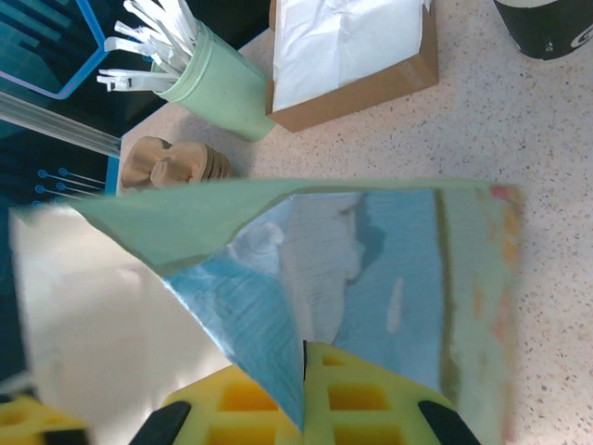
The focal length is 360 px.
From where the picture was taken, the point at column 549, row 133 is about 12.4 in away.
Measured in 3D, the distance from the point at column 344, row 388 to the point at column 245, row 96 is 18.8 in.
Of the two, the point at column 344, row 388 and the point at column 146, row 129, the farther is the point at column 146, row 129.
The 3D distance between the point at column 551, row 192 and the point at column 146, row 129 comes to 30.5 in.
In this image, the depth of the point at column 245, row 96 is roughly 19.3 in.
